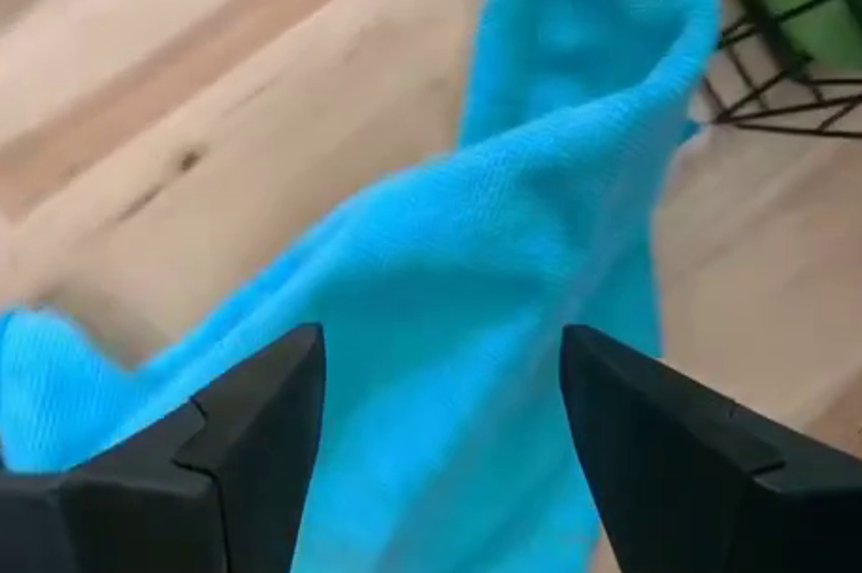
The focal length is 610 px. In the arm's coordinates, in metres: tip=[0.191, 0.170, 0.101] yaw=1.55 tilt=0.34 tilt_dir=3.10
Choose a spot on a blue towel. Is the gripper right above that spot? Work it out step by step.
Blue towel: at (485, 251)
Going straight down, the gripper lands at: (433, 322)
Offset right in the picture ≈ 0.013 m
Offset up in the picture ≈ 0.019 m
Picture right, in the arm's axes = (cos(yaw), sin(yaw)) = (cos(1.55), sin(1.55)) = (0.021, 1.000)
Picture up, in the arm's axes = (-sin(yaw), cos(yaw)) = (-1.000, 0.021)
Move = offset right · picture right + offset up · picture up = 0.013 · (0.021, 1.000) + 0.019 · (-1.000, 0.021) = (-0.019, 0.013) m
Goal = tip + move = (0.191, 0.170) + (-0.019, 0.013) = (0.172, 0.183) m
Length of the move = √((-0.019)² + 0.013²) = 0.023 m
Lined up (within 0.02 m)? 0.023 ≥ 0.02, so no
